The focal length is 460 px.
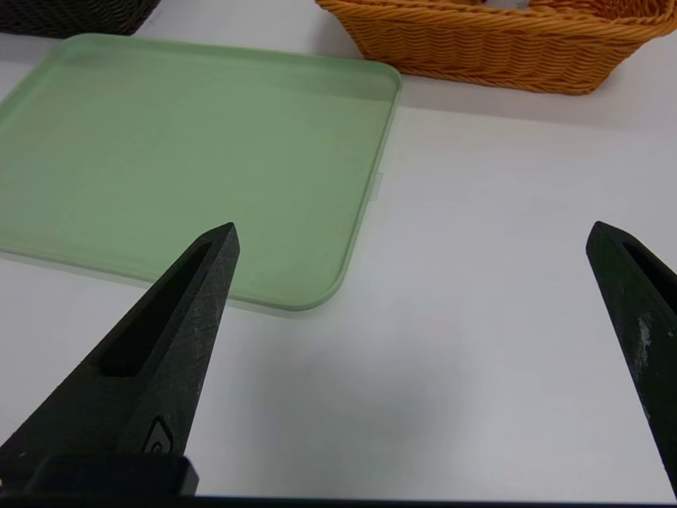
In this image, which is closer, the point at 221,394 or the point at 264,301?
the point at 221,394

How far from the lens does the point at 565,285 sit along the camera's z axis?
311mm

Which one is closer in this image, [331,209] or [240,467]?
[240,467]

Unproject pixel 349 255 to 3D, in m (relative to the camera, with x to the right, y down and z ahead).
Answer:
(0.009, 0.001, 0.339)

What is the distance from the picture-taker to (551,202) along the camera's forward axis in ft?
1.150

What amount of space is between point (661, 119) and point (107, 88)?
1.744 feet

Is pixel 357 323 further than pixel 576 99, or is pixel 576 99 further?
pixel 576 99

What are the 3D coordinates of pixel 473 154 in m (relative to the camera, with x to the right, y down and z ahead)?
(0.116, -0.086, 0.386)

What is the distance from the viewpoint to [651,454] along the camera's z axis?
0.249 m

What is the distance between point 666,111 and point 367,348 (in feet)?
1.142

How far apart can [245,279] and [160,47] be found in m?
0.312

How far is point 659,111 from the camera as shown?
0.391 metres

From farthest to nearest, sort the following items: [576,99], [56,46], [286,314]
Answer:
[56,46] > [576,99] > [286,314]

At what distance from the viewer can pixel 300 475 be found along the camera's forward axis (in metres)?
0.268

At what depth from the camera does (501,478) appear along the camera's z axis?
253 mm

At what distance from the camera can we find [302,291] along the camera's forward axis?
331 mm

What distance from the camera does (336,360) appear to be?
0.990ft

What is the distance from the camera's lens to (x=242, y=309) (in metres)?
0.330

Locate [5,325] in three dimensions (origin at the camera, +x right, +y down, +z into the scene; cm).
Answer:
(-23.9, 5.2, 34.5)

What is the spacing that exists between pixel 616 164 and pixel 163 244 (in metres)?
0.374

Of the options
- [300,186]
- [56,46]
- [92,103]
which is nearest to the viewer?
[300,186]

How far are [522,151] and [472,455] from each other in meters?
0.252

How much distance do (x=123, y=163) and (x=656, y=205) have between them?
0.448m
